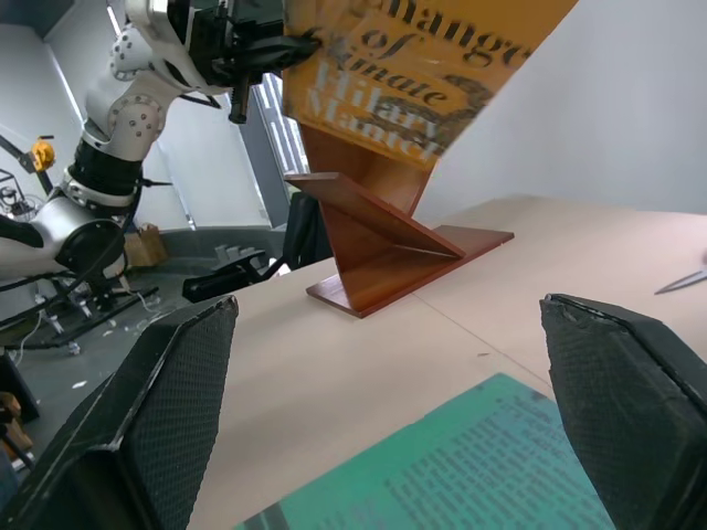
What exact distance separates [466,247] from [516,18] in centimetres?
37.5

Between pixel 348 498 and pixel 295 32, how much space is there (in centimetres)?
32.3

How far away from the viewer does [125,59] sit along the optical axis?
1.195 feet

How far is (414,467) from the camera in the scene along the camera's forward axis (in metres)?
0.270

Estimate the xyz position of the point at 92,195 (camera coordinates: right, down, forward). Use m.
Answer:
(-0.246, -0.066, 0.418)

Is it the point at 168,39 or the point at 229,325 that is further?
the point at 168,39

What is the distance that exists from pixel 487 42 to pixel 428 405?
0.884 feet

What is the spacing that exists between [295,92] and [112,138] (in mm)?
174

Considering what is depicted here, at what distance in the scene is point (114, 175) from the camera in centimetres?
41.4

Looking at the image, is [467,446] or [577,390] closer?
[577,390]

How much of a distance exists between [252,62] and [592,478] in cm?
34.2

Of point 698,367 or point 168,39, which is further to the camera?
point 168,39

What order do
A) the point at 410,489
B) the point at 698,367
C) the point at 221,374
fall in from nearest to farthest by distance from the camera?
the point at 698,367 → the point at 221,374 → the point at 410,489

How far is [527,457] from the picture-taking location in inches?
9.89

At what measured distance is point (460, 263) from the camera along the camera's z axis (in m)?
0.582

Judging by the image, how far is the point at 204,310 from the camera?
3.41 inches

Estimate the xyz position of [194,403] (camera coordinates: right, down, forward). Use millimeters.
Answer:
(-27, 25, 76)

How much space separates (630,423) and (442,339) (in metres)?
0.364

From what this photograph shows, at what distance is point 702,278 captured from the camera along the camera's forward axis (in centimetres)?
40.1

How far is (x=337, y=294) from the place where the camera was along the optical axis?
0.583 meters

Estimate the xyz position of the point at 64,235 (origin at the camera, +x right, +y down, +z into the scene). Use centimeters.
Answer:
(-26.4, -2.6, 40.3)

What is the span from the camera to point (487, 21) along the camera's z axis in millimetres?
281

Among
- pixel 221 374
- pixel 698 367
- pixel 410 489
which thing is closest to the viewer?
pixel 698 367
